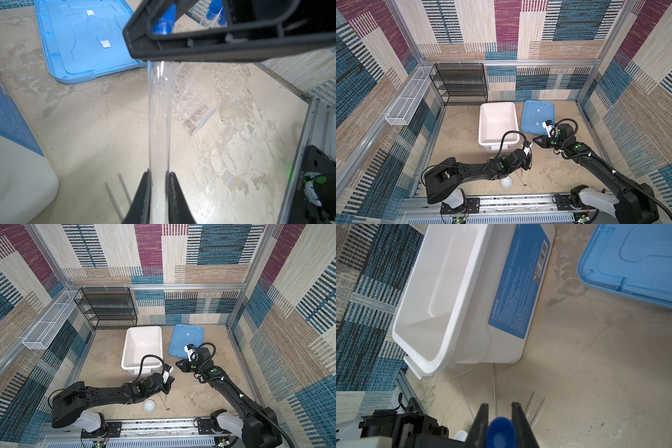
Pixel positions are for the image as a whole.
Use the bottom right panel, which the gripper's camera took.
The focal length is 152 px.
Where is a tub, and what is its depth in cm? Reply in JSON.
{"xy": [464, 288], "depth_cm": 15.8}
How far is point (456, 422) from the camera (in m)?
0.368
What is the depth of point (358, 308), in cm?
57.5
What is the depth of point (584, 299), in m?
0.243
